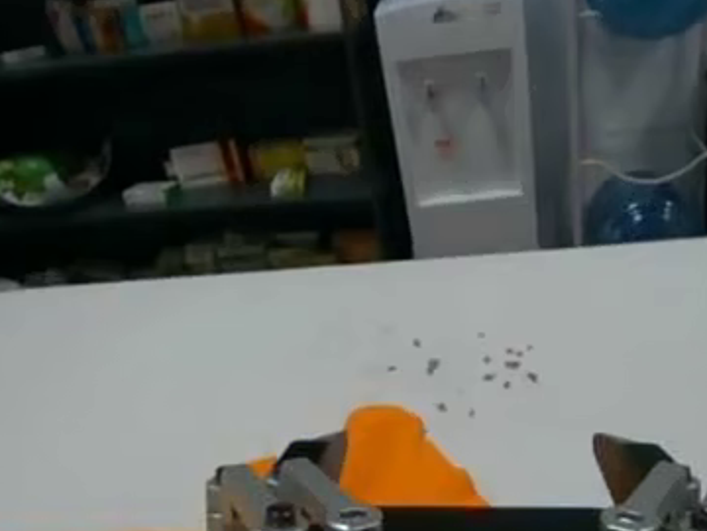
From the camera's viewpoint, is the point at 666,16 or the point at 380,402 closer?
the point at 380,402

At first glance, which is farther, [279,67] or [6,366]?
[279,67]

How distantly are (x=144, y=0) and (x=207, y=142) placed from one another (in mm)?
383

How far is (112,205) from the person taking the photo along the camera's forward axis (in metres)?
1.820

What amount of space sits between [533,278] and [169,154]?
1.619 metres

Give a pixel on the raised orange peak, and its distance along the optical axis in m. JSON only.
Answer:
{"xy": [397, 457], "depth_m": 0.371}

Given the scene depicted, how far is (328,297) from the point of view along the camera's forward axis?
1.812 feet

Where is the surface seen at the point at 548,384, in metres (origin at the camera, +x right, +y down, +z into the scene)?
(0.126, 0.077, 0.400)

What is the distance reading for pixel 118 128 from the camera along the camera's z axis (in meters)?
1.944

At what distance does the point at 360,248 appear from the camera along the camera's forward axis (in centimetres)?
172.4

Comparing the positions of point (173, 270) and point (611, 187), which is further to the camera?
point (173, 270)

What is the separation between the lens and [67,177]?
6.030 feet

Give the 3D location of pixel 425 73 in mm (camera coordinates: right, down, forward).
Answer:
(153, -398, 1348)

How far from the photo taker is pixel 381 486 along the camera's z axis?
35.6 cm

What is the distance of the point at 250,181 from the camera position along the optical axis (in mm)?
1815

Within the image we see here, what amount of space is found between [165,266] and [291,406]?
1.577 meters

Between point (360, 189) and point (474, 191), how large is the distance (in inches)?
11.96

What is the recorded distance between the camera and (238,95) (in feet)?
5.970
